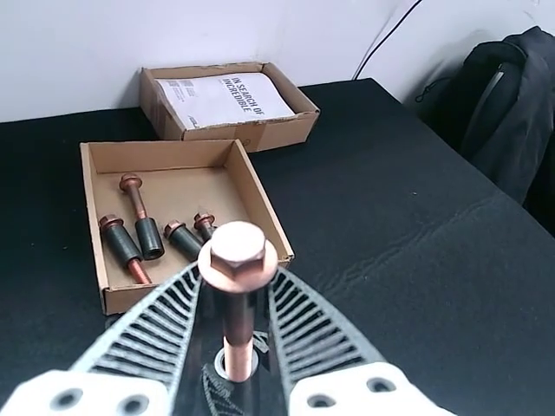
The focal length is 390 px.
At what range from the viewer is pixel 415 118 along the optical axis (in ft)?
2.191

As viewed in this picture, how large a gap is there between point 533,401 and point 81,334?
0.405m

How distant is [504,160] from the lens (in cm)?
71.1

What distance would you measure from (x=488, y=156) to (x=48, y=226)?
710 millimetres

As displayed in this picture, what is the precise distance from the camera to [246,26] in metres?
0.480

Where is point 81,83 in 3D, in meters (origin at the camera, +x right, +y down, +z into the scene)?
(-0.200, -0.126, 0.419)

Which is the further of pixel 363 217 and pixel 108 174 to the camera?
pixel 363 217

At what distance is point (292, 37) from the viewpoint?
537 mm

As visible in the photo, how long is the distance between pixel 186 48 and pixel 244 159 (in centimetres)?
15.8

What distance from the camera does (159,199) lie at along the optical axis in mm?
381

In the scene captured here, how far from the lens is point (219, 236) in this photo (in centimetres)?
11.3

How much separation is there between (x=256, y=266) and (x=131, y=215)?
0.281 meters

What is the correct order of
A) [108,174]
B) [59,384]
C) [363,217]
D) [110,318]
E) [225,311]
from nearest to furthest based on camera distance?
[59,384] → [225,311] → [110,318] → [108,174] → [363,217]

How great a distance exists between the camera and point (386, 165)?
0.547 meters

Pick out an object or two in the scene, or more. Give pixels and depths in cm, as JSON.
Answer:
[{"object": "copper bolt", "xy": [238, 256], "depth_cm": 10.6}, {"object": "dark bag", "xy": [512, 94], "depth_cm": 67.1}, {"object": "box", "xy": [251, 195], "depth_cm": 39.2}]

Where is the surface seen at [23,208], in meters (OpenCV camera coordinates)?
(-0.212, 0.005, 0.341)

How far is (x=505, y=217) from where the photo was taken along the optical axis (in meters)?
0.552

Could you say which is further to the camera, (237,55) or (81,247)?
(237,55)
